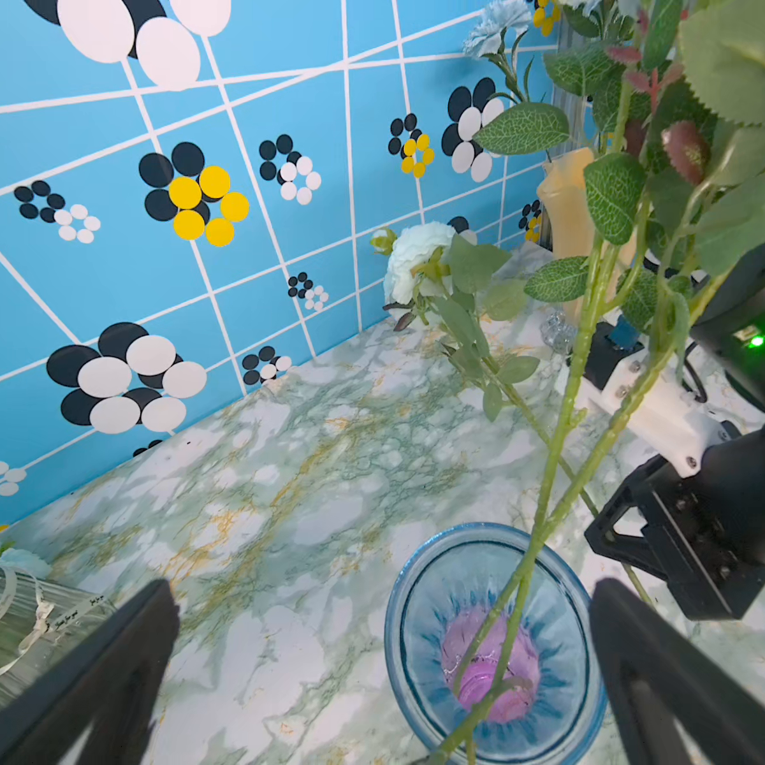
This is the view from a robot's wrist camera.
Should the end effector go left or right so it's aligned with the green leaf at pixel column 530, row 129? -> From what I can see, right.
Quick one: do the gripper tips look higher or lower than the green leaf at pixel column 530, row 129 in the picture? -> The gripper tips are lower in the picture.
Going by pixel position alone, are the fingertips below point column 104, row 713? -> No.
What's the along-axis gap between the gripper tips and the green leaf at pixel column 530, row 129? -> 0.141 meters forward.
